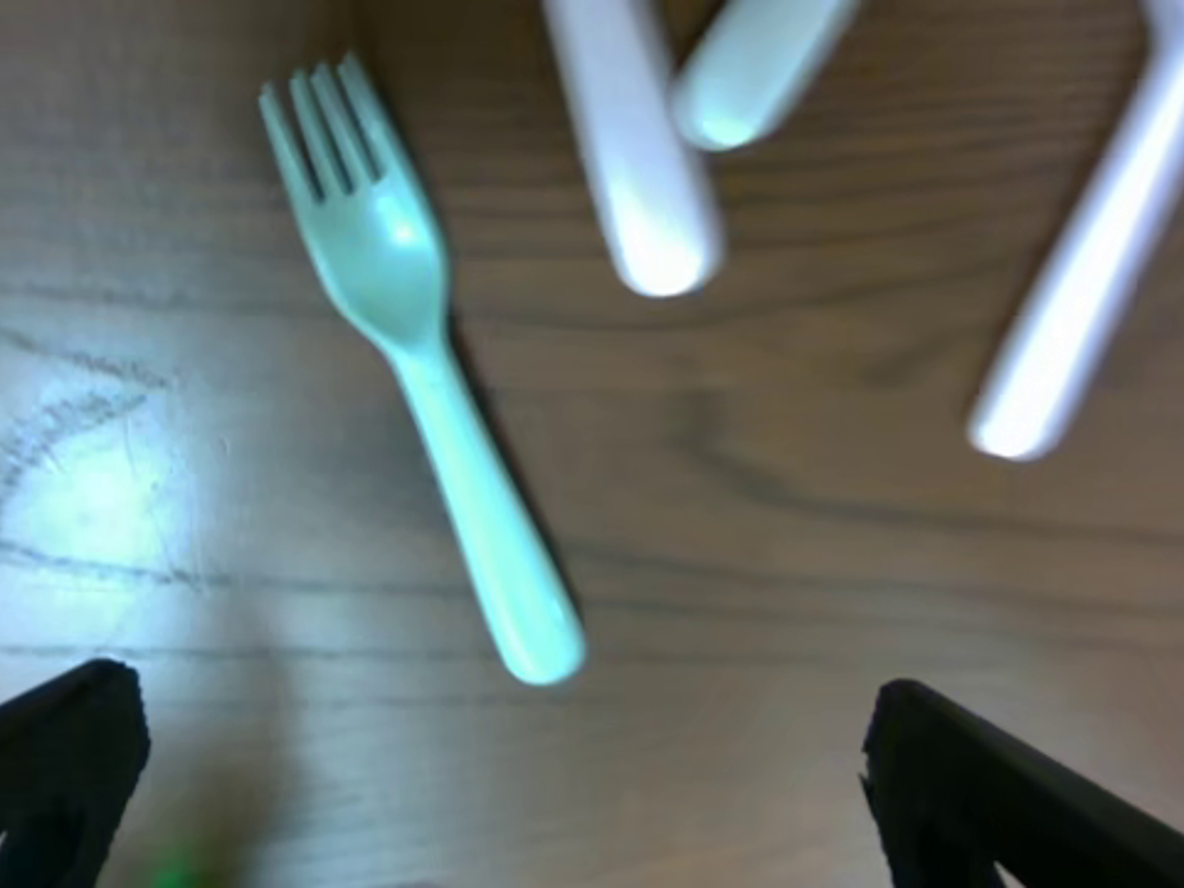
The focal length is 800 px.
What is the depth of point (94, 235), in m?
0.16
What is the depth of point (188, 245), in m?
0.16
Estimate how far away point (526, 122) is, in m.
0.17
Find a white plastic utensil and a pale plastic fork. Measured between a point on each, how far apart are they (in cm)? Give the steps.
White plastic utensil: at (657, 208), depth ≈ 17.2 cm
Pale plastic fork: at (361, 208), depth ≈ 16.1 cm
Gap across the image ≈ 6.2 cm
Depth gap = 17.2 − 16.1 = 1.1 cm
Distance = √(gap across the image² + depth gap²) = √(6.2² + 1.1²) = 6.3 cm
